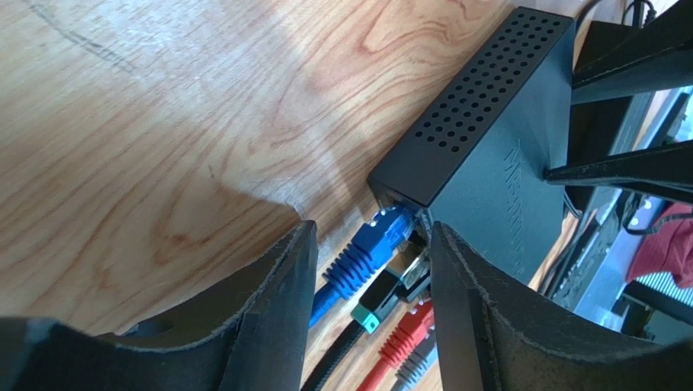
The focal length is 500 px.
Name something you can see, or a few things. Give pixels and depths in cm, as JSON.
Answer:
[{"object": "blue plug", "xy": [369, 243], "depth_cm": 15.6}, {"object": "switch box", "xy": [498, 180], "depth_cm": 18.6}]

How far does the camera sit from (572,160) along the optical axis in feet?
0.928

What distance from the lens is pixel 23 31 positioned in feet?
0.260

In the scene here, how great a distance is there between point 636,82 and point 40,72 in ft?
0.702

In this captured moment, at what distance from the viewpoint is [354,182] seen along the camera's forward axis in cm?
16.2

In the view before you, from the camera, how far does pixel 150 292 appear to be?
120 millimetres

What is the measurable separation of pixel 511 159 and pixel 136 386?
16.8 centimetres

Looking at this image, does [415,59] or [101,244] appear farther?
[415,59]

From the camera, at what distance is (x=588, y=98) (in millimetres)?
220

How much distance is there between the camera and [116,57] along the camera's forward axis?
0.091 meters

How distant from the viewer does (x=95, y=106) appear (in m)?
0.093

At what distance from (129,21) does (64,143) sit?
25 millimetres

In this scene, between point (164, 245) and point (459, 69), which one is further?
point (459, 69)

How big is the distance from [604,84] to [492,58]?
61 mm

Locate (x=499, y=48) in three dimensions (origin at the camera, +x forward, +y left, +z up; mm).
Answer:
(182, -58, 56)

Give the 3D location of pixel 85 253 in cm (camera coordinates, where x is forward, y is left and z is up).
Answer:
(10.3, 5.3, -1.2)

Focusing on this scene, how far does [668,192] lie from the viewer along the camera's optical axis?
204 mm

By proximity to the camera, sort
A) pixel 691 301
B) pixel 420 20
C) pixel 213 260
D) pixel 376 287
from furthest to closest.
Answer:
pixel 691 301, pixel 376 287, pixel 420 20, pixel 213 260
